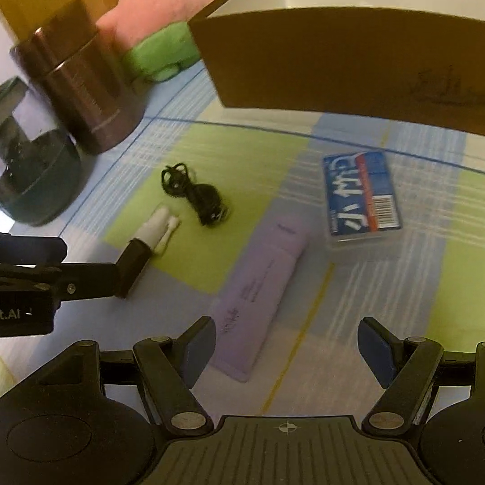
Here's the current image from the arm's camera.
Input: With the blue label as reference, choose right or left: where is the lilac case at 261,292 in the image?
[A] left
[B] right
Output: [A] left
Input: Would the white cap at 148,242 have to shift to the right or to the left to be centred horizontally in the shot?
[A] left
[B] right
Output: [B] right
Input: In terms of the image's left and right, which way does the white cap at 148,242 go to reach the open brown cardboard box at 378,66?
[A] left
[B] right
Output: [B] right
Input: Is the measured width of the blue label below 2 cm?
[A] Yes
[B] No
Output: [B] No
